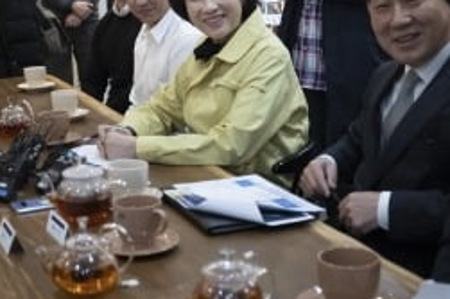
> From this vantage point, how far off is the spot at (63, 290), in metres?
1.697 metres.
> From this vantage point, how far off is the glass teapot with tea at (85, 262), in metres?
1.661 metres.
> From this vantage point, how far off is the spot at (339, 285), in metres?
1.535 metres.
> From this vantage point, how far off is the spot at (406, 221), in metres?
2.140 metres.
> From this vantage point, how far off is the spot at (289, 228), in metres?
1.923 metres.
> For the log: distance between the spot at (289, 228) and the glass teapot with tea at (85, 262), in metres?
0.423 metres.
